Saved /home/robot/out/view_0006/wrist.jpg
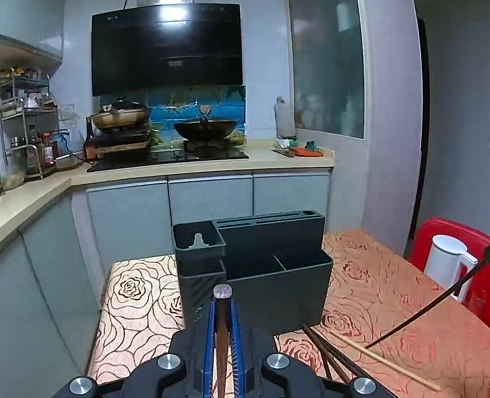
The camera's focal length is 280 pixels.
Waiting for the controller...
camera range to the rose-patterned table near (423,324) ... 37.5 cm.
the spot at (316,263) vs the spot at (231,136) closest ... The spot at (316,263).
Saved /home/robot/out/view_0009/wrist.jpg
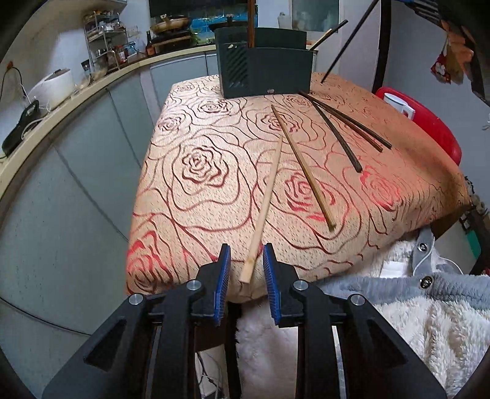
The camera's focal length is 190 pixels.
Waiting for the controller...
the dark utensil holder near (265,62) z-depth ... 30.8 cm.
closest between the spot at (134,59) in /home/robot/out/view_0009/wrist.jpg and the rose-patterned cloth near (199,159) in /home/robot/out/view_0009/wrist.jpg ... The rose-patterned cloth near (199,159) in /home/robot/out/view_0009/wrist.jpg.
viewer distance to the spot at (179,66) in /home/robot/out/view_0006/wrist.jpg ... 140.8 cm.
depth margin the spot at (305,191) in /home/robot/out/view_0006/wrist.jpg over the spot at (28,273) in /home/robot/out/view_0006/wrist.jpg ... 66.5 cm.
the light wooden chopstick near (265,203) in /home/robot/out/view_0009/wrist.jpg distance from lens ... 17.5 cm.
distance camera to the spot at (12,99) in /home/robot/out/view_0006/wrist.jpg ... 93.0 cm.
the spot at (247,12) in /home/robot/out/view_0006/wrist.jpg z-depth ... 149.4 cm.
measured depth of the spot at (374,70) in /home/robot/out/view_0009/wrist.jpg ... 77.5 cm.
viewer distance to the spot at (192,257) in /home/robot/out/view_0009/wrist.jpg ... 14.2 cm.
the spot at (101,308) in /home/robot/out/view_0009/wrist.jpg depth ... 40.7 cm.
